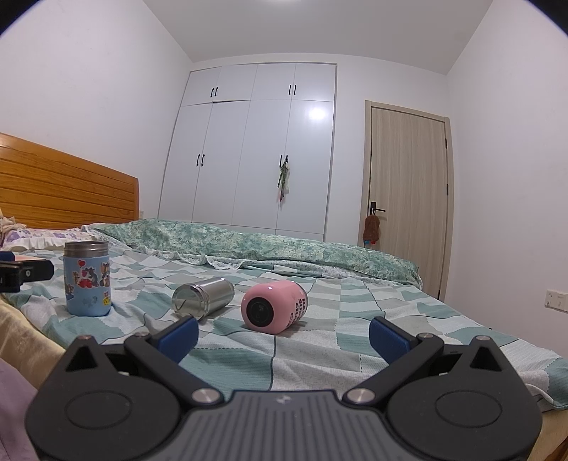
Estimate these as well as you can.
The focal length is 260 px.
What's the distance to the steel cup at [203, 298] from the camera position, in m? 0.42m, roughly.
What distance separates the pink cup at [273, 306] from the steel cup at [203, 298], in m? 0.12m or so.
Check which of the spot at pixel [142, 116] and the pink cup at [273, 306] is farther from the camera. I'd go with the spot at pixel [142, 116].
